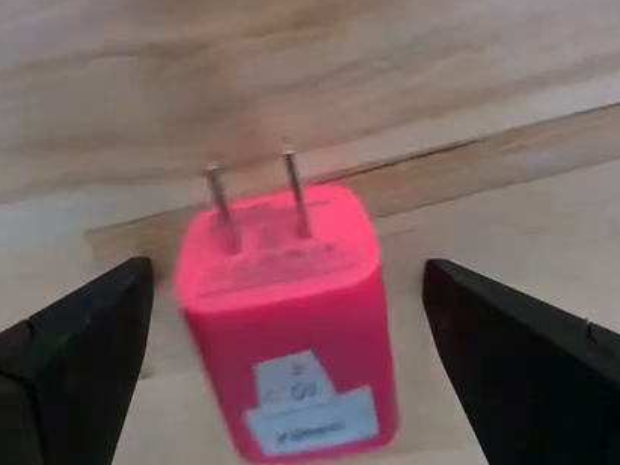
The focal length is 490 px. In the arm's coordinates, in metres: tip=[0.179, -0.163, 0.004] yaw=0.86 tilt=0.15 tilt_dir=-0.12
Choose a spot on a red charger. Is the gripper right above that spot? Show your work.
Red charger: pixel (285, 317)
Going straight down, the gripper lands at: (284, 283)
Gap right in the image ≈ -0.006 m
Gap up in the image ≈ 0.017 m (measured in the arm's xy plane; from this camera angle, the point appears below the landing spot)
Image right, in the arm's axes = (cos(yaw), sin(yaw)) = (cos(0.86), sin(0.86)) = (0.652, 0.758)
Image up, in the arm's axes = (-sin(yaw), cos(yaw)) = (-0.758, 0.652)
Move = gap right * image right + gap up * image up = -0.006 * (0.652, 0.758) + 0.017 * (-0.758, 0.652) = (-0.017, 0.007) m
Goal = tip + move = (0.179, -0.163) + (-0.017, 0.007) = (0.162, -0.156) m
Distance to move = sqrt((-0.017)^2 + 0.007^2) = 0.018 m
Lined up (within 0.02 m)? 0.018 < 0.02, so yes
